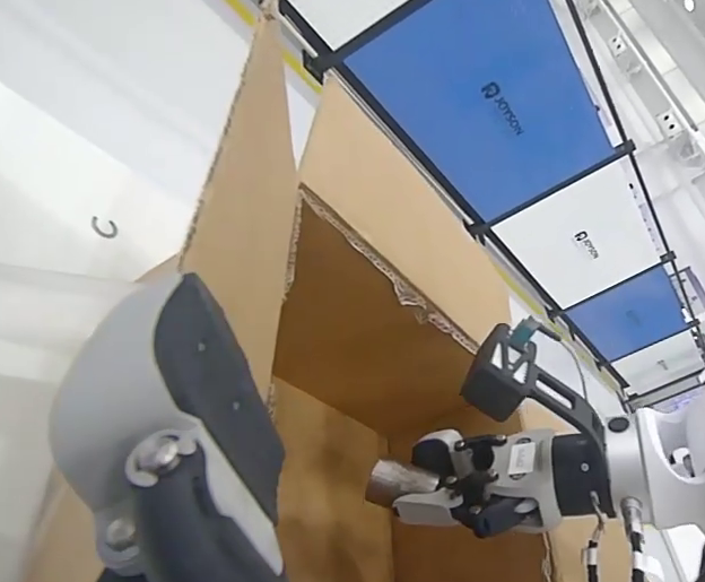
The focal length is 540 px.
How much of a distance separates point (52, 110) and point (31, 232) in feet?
3.49

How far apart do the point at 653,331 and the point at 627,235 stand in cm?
148.0

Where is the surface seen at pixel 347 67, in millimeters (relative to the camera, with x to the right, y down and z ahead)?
(-27, -1021, 2511)

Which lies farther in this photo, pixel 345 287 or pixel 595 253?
pixel 595 253

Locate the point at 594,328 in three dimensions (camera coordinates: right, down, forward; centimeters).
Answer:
(205.1, 32.4, 433.6)

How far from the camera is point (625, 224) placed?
11.044ft

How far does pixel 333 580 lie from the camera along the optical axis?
16.95 inches

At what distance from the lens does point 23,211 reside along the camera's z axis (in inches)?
15.30

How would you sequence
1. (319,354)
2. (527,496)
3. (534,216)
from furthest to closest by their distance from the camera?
(534,216) → (319,354) → (527,496)

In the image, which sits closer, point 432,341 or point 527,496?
point 527,496

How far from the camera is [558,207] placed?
10.621 ft

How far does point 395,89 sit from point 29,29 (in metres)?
1.60

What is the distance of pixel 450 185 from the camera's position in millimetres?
3084

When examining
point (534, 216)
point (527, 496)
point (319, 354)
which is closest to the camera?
point (527, 496)

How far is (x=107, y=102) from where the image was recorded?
1431 millimetres

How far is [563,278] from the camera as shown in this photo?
3.81 metres

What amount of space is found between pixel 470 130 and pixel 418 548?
2.60 m

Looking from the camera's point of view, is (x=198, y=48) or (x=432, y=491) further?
(x=198, y=48)

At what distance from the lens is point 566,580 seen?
39.3cm

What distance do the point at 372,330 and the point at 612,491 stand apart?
220mm

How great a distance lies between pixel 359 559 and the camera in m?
0.46

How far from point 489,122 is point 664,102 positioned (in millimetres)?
4731

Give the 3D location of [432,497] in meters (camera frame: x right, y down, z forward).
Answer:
(0.055, 0.147, 0.380)
